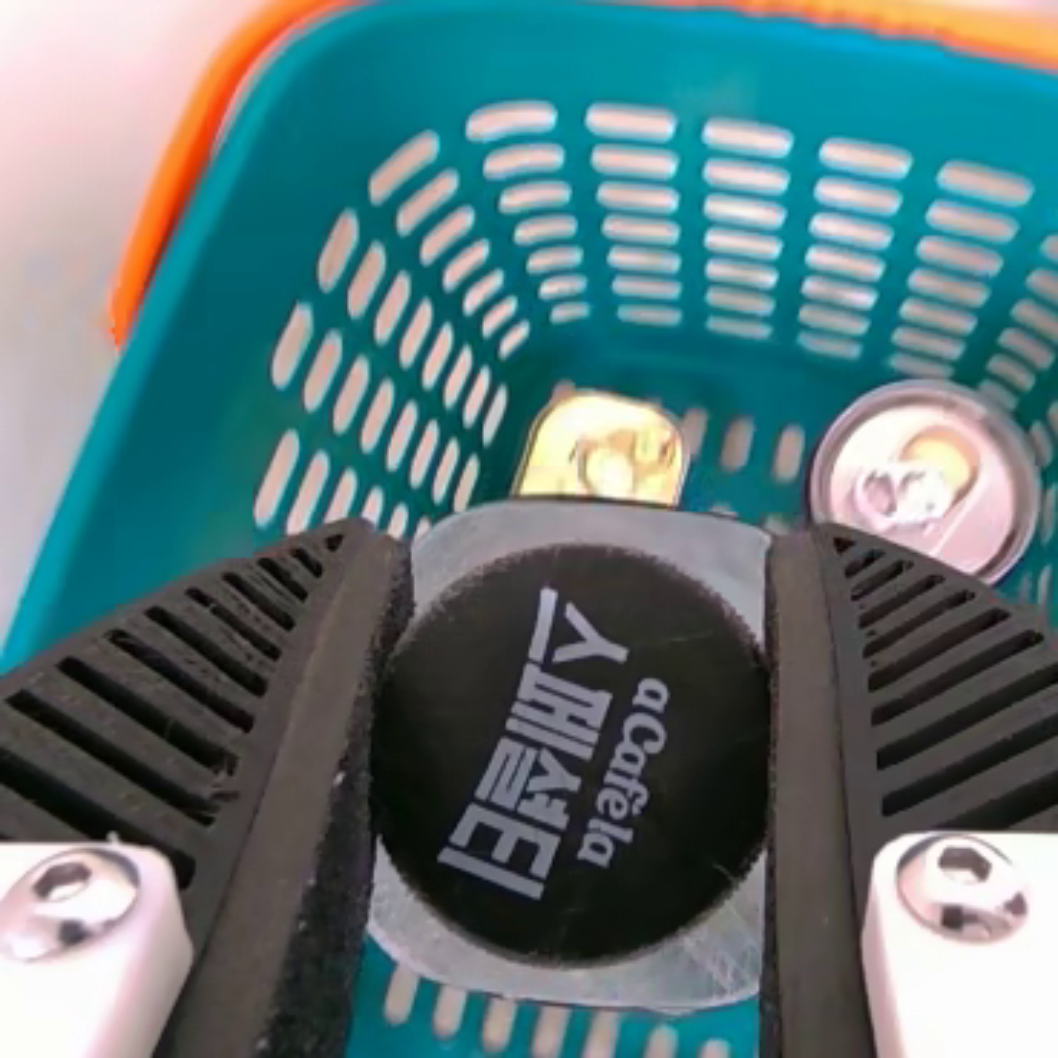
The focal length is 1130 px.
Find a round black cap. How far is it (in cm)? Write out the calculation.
Pixel: (573, 702)
Opposite edges: (572, 544), (572, 961)
Size in pixels = 961 − 544 = 417 px
True size ≈ 3.7 cm
Depth = focal length × true size ÷ size in pixels = 1130 × 3.7 ÷ 417 = 10.0 cm
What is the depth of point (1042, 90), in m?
0.27
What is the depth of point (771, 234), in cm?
36.2
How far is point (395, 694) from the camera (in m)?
0.10
